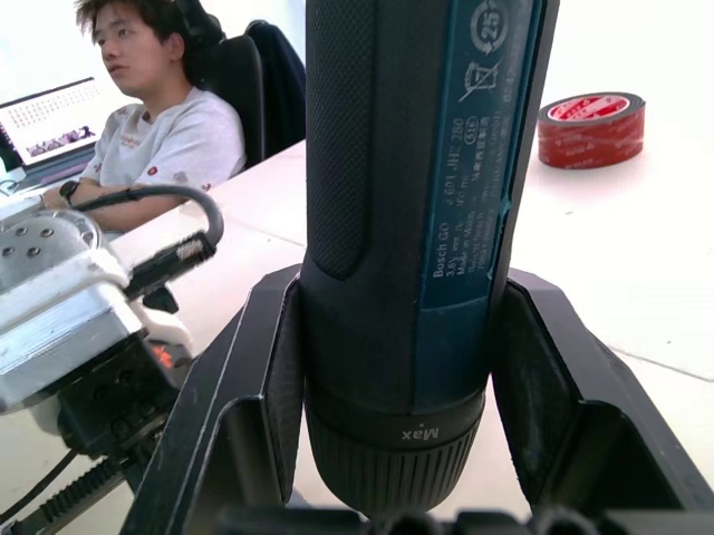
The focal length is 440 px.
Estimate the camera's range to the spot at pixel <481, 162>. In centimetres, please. 6.0 centimetres
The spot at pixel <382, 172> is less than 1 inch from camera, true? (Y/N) N
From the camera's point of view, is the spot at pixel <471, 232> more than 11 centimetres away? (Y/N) N
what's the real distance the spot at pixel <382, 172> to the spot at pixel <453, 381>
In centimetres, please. 3.9 centimetres
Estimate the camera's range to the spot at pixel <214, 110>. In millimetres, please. 912 millimetres
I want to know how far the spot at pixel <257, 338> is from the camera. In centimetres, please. 6.7 centimetres
